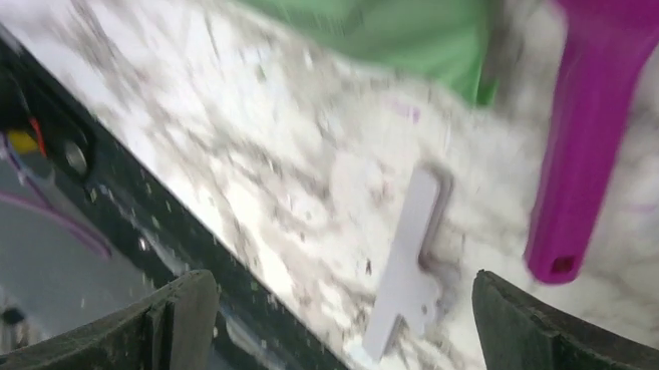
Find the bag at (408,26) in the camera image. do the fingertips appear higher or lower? lower
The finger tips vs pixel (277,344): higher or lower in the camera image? higher
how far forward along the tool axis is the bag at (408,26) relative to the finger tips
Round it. approximately 3 inches
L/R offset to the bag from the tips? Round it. right by 1 inch
